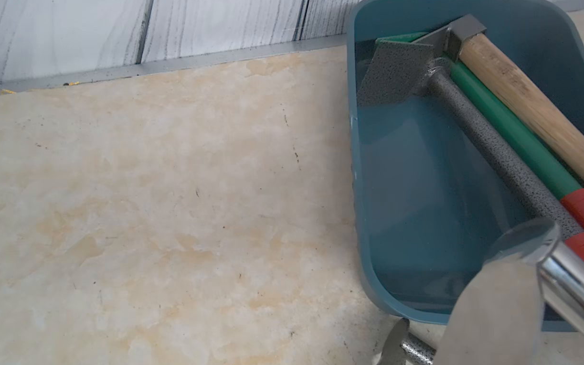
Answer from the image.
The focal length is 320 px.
Of the spot at pixel <560, 147> and the spot at pixel <19, 42>, the more distant from the viewpoint is the spot at pixel <19, 42>.
Of the spot at pixel <335, 304> and the spot at pixel <451, 54>, the more distant from the viewpoint is the spot at pixel <451, 54>.
Of the spot at pixel <145, 324> and the spot at pixel <49, 201>, the more distant from the viewpoint is the spot at pixel <49, 201>.
